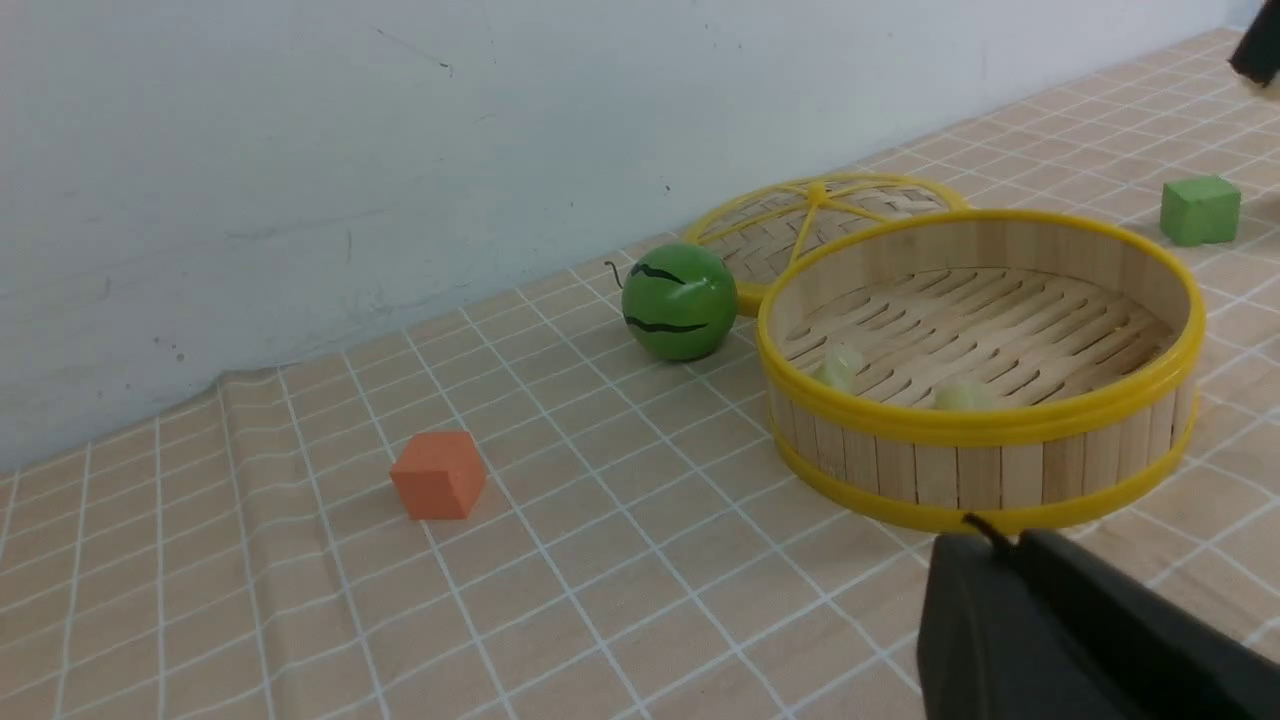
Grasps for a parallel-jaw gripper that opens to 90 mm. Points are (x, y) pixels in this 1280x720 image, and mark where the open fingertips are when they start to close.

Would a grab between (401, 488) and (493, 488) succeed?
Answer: Yes

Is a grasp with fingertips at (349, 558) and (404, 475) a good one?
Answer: No

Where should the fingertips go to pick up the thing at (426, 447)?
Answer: [[368, 510], [519, 465]]

